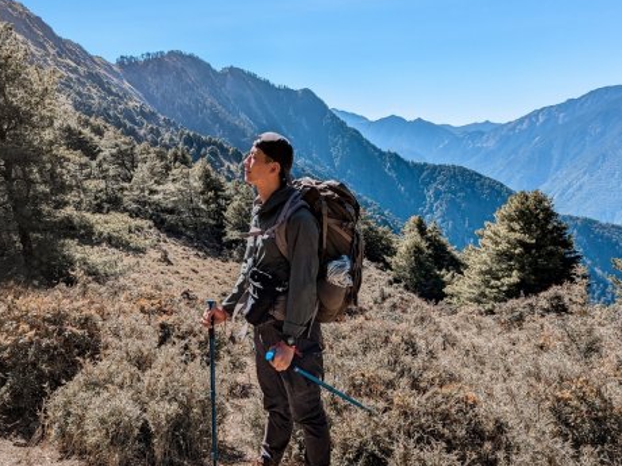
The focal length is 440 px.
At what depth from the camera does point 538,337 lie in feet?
28.0

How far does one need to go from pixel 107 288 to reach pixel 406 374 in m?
8.25

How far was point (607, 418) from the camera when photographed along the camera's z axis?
435cm

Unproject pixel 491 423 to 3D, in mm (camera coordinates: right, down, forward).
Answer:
(1635, 1728, 3945)

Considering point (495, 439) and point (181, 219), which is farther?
point (181, 219)

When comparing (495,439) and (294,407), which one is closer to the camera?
(294,407)

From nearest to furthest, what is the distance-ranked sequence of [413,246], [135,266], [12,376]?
[12,376], [135,266], [413,246]

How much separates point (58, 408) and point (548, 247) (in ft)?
84.2

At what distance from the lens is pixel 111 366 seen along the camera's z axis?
4810 millimetres

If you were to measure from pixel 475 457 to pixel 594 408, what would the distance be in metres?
1.71

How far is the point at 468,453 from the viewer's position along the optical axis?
142 inches

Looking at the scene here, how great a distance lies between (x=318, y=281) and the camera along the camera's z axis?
316 cm

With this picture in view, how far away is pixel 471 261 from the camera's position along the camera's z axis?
1155 inches

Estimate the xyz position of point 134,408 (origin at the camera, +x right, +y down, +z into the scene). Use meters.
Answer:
(-1.65, 1.65, 4.08)

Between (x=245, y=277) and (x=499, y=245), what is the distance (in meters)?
25.3

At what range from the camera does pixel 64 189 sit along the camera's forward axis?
51.8ft

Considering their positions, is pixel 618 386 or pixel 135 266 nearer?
pixel 618 386

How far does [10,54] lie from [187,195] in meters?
26.8

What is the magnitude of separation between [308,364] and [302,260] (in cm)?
84

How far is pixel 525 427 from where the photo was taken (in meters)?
4.17

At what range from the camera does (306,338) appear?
326 cm

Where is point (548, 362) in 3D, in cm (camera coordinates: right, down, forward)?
(299, 164, 550)

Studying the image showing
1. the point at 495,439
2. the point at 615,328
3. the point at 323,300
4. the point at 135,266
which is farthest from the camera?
the point at 135,266
